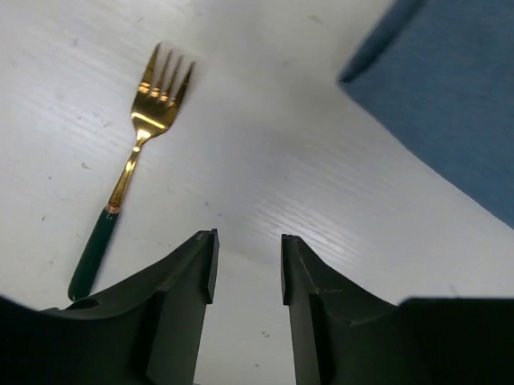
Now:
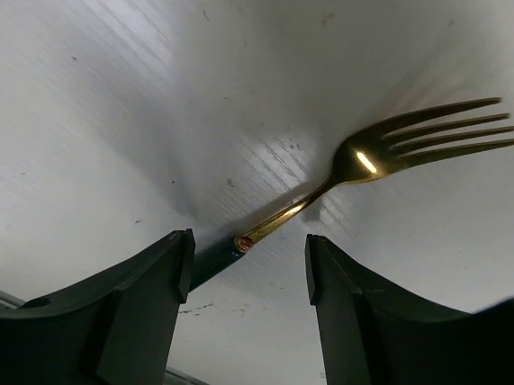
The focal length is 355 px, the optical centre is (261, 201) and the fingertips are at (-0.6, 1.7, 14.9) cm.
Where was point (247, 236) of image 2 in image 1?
[110, 199]
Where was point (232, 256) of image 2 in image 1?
[109, 220]
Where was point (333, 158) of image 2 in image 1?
[132, 120]
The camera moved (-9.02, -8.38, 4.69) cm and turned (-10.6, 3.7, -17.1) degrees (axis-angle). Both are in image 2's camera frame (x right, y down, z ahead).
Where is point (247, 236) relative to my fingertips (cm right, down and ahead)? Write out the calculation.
In image 1: (110, 199)
Lens distortion: small
Corrected for the turn = (110, 199) rotated by (10.6, -3.7, 17.1) degrees = (95, 81)
Disparity in y = 81 - 236 = -155 px
Pixels from centre = 81 - 201 = -120 px
Depth = (focal length * move down - pixels from centre * move ahead) / disparity = (355 * (-8.38) - (-120) * 4.69) / (-155) = (-2974.9 - (-562.8)) / (-155) = -2412.1 / (-155) = 15.6 cm
Right of the camera = (x - centre x) * depth / focal length = (247 - 261) * 15.6 / 355 = -0.6 cm
Down from the camera = (y - centre y) * depth / focal length = (236 - 201) * 15.6 / 355 = 1.5 cm
From the fingertips = (right, down, depth) - fingertips = (-0.6, 1.5, 15.6) - (-0.6, 1.7, 14.9) = (0.0, -0.2, 0.7) cm
Would closing now pinch that exact spot? yes
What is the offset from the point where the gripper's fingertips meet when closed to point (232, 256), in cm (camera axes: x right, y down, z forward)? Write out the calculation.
In image 1: (109, 220)
Lens distortion: small
Corrected for the turn = (109, 220) rotated by (10.6, -3.7, 17.1) degrees = (89, 103)
Disparity in y = 103 - 256 = -153 px
Pixels from centre = 103 - 201 = -98 px
Depth = (focal length * move down - pixels from centre * move ahead) / disparity = (355 * (-8.38) - (-98) * 4.69) / (-153) = (-2974.9 - (-459.62)) / (-153) = -2515.28 / (-153) = 16.4 cm
Right of the camera = (x - centre x) * depth / focal length = (232 - 261) * 16.4 / 355 = -1.3 cm
Down from the camera = (y - centre y) * depth / focal length = (256 - 201) * 16.4 / 355 = 2.5 cm
From the fingertips = (right, down, depth) - fingertips = (-1.3, 2.5, 16.4) - (-0.6, 1.7, 14.9) = (-0.7, 0.8, 1.5) cm
Would closing now pinch that exact spot? maybe
